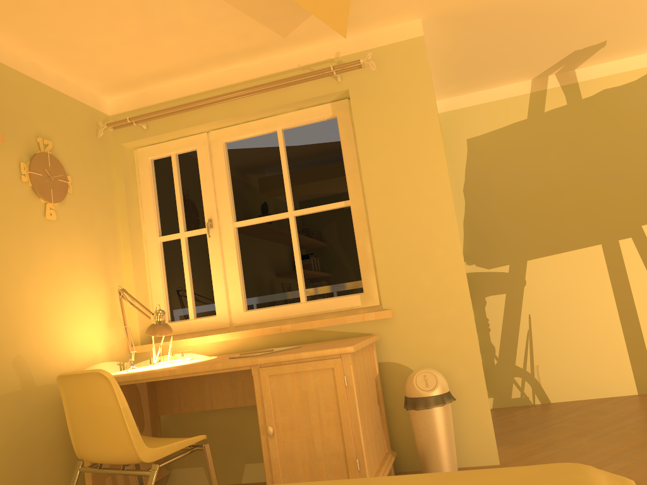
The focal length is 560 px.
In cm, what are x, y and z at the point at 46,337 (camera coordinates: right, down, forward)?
(-134, 46, 272)

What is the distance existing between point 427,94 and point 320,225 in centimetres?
95

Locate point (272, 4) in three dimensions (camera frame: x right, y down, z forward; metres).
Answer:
(-0.25, -1.17, 2.76)

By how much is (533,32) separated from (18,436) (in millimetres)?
3564

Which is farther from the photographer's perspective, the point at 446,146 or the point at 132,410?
the point at 446,146

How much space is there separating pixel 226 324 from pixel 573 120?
2.94m

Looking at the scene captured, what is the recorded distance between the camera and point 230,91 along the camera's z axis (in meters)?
3.36

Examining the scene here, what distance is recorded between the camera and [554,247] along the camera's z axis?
414cm

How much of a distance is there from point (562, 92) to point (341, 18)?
243 cm

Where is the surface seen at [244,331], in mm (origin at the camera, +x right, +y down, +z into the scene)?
(-447, 500, 3159)

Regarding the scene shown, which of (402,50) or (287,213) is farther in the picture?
(287,213)

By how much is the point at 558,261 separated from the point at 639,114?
121cm

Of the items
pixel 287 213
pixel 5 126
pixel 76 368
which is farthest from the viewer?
pixel 287 213

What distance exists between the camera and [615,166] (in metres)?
4.08

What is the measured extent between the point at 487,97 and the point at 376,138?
1677 millimetres

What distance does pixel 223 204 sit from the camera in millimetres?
3448

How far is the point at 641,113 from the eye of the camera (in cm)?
407

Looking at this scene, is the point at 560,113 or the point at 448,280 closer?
the point at 448,280

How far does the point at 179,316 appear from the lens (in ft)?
11.5

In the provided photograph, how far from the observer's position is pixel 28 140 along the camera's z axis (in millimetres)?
2831

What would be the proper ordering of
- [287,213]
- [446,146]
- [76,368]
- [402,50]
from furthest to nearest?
[446,146] > [287,213] > [402,50] > [76,368]

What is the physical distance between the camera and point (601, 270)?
4.04 m

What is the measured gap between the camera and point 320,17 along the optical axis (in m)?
2.47
